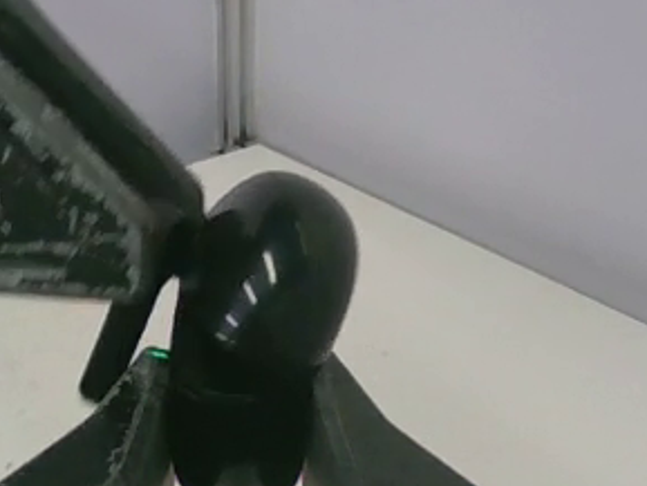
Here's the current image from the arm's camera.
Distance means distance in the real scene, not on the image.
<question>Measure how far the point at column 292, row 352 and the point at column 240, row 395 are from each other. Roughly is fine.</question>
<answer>1 centimetre</answer>
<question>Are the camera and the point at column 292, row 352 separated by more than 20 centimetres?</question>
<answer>nope</answer>
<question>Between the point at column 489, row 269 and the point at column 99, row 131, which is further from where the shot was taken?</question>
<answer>the point at column 489, row 269</answer>
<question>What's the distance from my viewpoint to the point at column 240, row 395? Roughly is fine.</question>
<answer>12 centimetres</answer>
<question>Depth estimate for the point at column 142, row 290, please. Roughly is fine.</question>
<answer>12 centimetres</answer>
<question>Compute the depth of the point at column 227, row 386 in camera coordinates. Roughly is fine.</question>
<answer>12 centimetres</answer>
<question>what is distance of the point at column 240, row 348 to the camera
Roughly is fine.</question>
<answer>12 centimetres</answer>
